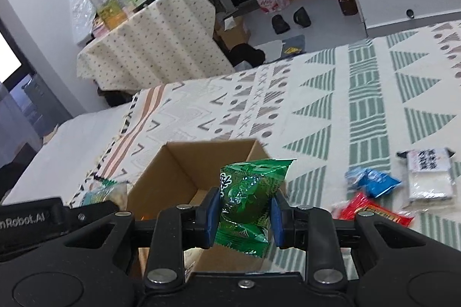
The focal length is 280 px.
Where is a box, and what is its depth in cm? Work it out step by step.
Position in the image: (238, 35)
Endpoints: (220, 36), (246, 26)
Apparent size = sqrt((246 - 220)^2 + (36 - 26)^2) = 28 px
True size: about 21.7 cm
Depth = focal length * true size / apparent size = 280 * 21.7 / 28 = 217.0 cm
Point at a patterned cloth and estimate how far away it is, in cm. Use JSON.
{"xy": [165, 43], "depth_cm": 91.4}
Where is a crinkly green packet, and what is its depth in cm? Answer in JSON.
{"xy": [249, 185], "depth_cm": 13.0}
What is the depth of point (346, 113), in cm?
41.0
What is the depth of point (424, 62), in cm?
39.6
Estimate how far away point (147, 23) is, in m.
0.85
